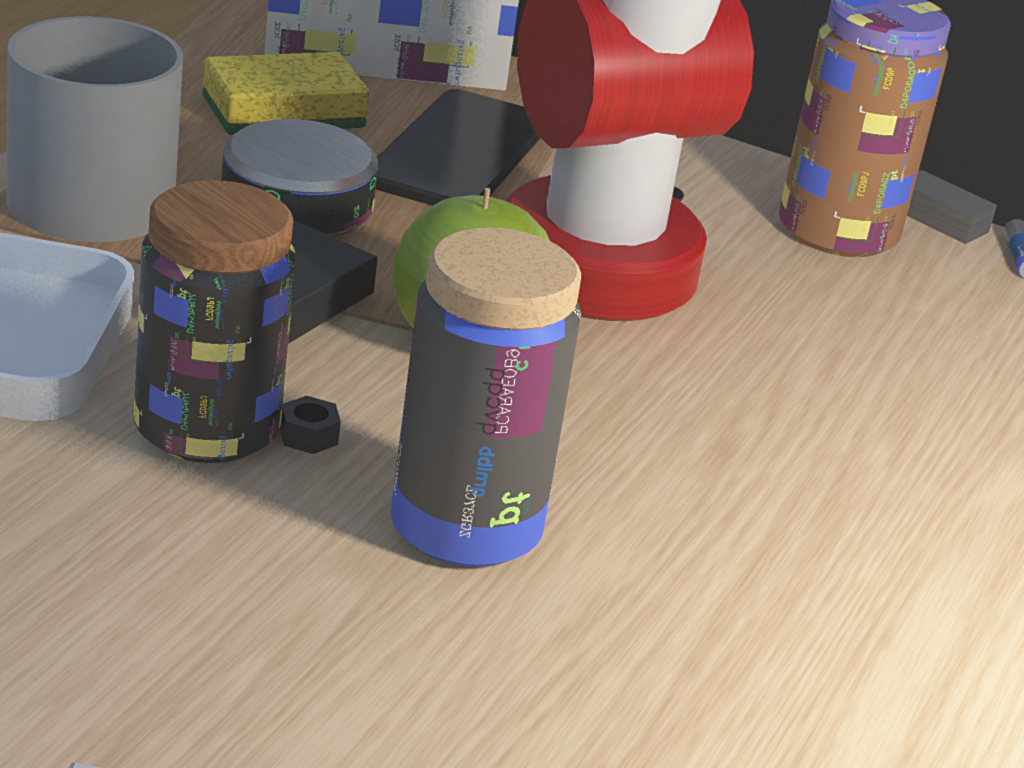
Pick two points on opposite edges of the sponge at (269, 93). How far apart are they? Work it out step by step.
Physical size ≈ 10.0 cm
Endpoints: (203, 96), (368, 89)
Size in pixels = √((368 − 203)² + (96 − 89)²) = 165 px
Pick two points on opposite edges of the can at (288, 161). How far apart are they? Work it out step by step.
Physical size ≈ 8.6 cm
Endpoints: (231, 136), (374, 199)
Size in pixels = √((374 − 231)² + (199 − 136)²) = 156 px
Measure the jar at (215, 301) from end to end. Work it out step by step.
Physical size ≈ 12.6 cm
Endpoints: (208, 462), (222, 181)
Size in pixels = √((222 − 208)² + (462 − 181)²) = 281 px
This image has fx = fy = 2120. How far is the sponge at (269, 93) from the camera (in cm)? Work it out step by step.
Depth = focal length × physical size / size in pixels = 2120 × 10.0 / 165 = 128.5 cm
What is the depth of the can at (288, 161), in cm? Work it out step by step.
Depth = focal length × physical size / size in pixels = 2120 × 8.6 / 156 = 116.9 cm
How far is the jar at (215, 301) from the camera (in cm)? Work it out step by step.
Depth = focal length × physical size / size in pixels = 2120 × 12.6 / 281 = 95.1 cm
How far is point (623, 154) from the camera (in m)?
1.090
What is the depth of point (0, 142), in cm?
307.4
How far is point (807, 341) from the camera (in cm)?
113.0
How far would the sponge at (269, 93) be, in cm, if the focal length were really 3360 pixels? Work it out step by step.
Depth = focal length × physical size / size in pixels = 3360 × 10.0 / 165 = 203.6 cm
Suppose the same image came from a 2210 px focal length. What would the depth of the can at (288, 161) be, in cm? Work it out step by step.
Depth = focal length × physical size / size in pixels = 2210 × 8.6 / 156 = 121.8 cm
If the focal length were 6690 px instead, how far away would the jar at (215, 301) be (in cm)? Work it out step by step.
Depth = focal length × physical size / size in pixels = 6690 × 12.6 / 281 = 300.0 cm
